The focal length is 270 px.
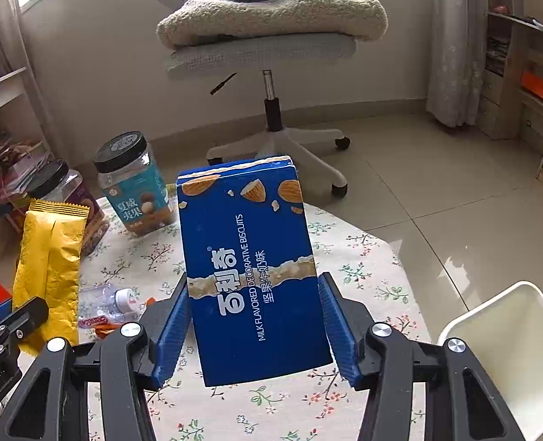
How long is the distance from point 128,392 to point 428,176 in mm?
1051

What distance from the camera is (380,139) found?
3.591 ft

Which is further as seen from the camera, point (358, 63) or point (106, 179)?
point (358, 63)

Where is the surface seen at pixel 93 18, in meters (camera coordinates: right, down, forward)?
(-0.779, -0.897, 0.716)

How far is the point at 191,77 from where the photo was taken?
21.19 inches

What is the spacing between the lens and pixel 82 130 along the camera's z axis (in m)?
1.053

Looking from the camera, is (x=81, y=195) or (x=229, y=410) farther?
(x=81, y=195)

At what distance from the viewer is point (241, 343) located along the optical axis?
9.8 cm

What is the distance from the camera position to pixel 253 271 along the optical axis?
105mm

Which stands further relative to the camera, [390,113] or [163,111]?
[390,113]

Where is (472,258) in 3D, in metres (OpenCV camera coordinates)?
(0.573, 0.112, 0.595)

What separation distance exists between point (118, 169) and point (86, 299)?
0.213 m

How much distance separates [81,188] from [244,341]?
44.2 cm

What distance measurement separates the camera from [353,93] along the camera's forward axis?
1.213 meters

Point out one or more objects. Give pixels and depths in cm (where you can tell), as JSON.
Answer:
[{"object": "white bin", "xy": [518, 354]}, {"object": "blue biscuit box", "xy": [253, 276], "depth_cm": 10.4}]

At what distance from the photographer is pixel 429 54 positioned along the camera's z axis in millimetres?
1063

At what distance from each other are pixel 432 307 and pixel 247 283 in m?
0.605

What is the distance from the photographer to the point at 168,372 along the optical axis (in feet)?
0.229
